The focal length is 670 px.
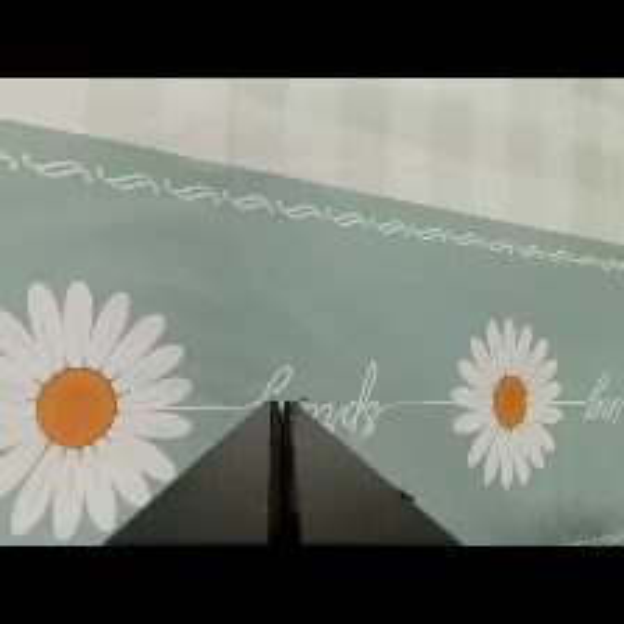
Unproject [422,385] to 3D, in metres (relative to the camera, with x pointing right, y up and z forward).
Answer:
(0.087, -0.042, 0.443)

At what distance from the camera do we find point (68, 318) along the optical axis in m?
0.319

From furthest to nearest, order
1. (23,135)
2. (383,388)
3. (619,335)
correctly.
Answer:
(619,335) > (383,388) > (23,135)

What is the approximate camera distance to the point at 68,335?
31.9 centimetres

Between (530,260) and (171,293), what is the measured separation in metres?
0.296

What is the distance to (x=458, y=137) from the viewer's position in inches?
18.52

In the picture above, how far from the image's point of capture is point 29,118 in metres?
0.312

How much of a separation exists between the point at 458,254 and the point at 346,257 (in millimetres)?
99

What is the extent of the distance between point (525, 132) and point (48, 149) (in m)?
0.359

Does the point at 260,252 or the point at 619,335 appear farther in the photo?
the point at 619,335

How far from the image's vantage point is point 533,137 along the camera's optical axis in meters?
0.517

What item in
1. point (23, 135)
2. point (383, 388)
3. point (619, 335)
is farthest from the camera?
point (619, 335)

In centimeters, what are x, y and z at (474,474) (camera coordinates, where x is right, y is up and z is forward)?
(12.9, -10.7, 46.8)

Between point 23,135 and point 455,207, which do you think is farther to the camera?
point 455,207

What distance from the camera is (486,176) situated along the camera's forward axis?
0.486 m

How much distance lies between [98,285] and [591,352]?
41.5 centimetres

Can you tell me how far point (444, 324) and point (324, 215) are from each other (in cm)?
11.9

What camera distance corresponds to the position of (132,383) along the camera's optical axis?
1.101ft

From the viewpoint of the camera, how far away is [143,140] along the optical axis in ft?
1.122

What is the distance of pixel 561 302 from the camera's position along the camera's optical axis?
532 millimetres

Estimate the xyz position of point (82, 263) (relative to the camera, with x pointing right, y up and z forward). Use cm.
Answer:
(-10.1, 2.9, 32.3)

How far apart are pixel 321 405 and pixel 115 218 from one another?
0.524 feet
